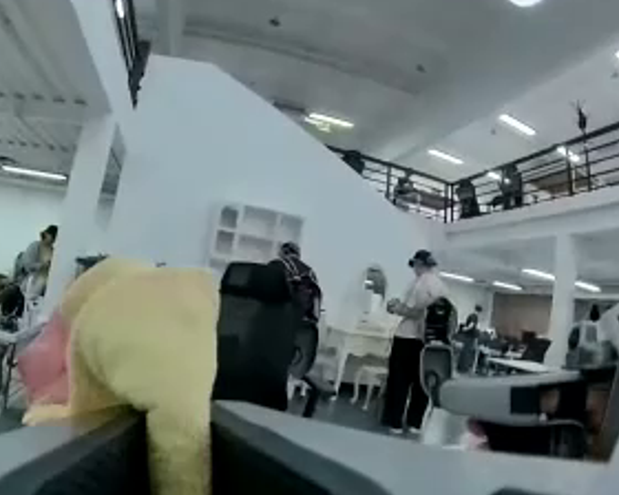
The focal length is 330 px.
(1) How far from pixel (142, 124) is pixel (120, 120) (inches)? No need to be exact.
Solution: Best guess: 26 inches.
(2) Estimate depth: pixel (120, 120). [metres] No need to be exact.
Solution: 2.78 metres.
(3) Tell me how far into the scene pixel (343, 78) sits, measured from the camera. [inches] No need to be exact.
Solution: 298 inches or so.
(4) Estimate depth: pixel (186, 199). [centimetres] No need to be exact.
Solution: It's roughly 349 centimetres from the lens.
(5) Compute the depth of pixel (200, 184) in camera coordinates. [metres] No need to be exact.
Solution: I'd say 3.58 metres.
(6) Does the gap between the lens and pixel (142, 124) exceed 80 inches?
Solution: yep
